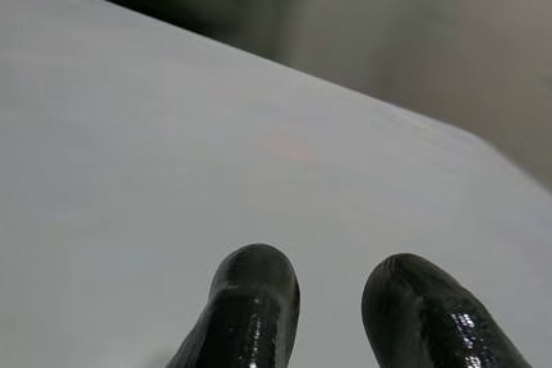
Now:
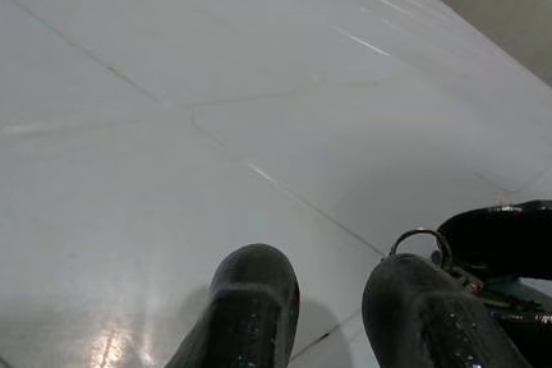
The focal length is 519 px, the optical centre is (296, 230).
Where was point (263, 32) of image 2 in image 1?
[371, 228]
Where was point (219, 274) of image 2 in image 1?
on the gripper
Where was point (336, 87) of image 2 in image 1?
hidden
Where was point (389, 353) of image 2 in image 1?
on the gripper
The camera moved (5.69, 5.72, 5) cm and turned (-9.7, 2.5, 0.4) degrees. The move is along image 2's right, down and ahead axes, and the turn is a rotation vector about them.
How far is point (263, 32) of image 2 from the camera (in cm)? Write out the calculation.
In image 1: (371, 228)
Lens distortion: small
Corrected for the turn = (371, 228) rotated by (9.7, -2.5, -0.4) degrees = (349, 139)
Parallax in y = 139 - 32 = 107 px
Pixels from centre = 139 - 230 = -91 px
Depth = (focal length × move down - pixels from centre × move ahead) / parallax = (519 × 5.72 - (-91) × 5) / 107 = (2968.68 - (-455)) / 107 = 3423.68 / 107 = 32.0 cm
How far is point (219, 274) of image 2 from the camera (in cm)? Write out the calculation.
In image 1: it moves with the camera, so can't triangulate
Depth by eye ≈ 11.0 cm
